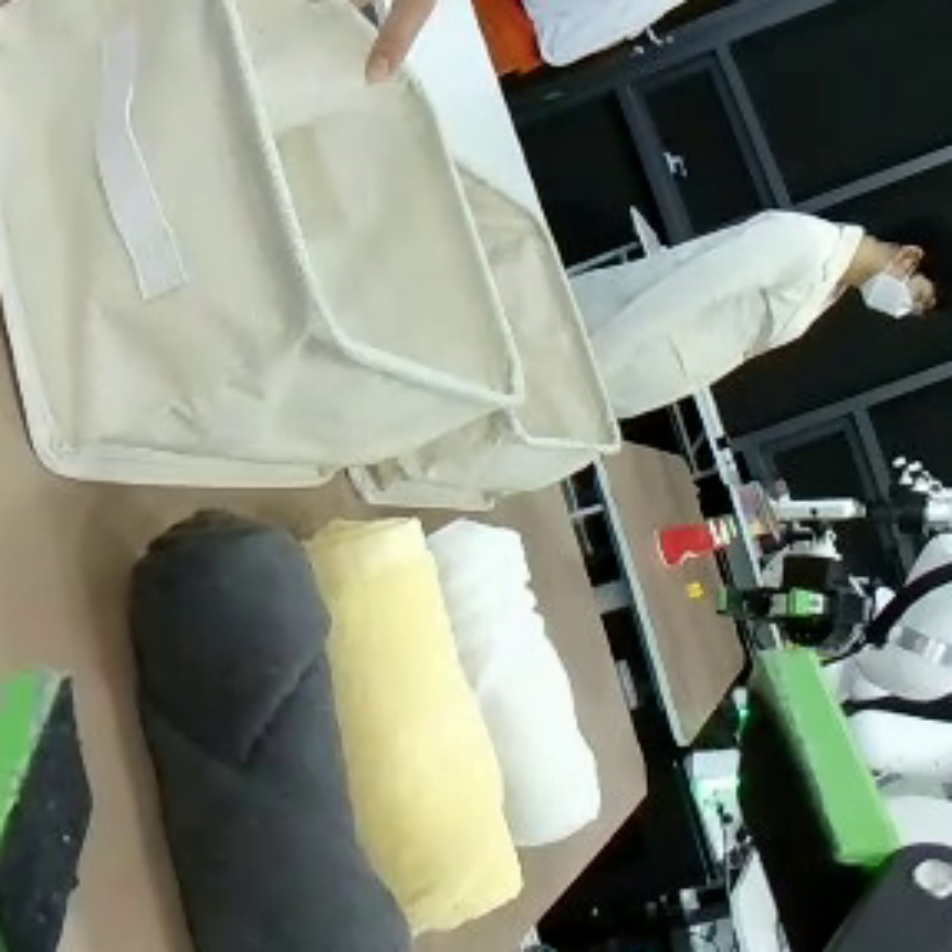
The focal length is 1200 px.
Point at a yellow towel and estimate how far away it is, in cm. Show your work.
Pixel: (422, 777)
Edge pixels: (367, 522), (456, 923)
Size in the image = sqrt((456 - 367)^2 + (923 - 522)^2) = 411 px
True size: about 20.9 cm
Distance = focal length * true size / size in the image = 1200 * 20.9 / 411 = 61.0 cm
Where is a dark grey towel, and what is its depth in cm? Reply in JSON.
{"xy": [300, 933], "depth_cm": 41.2}
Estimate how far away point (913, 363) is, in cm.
401.5
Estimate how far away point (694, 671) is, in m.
2.386
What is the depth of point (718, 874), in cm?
205.9
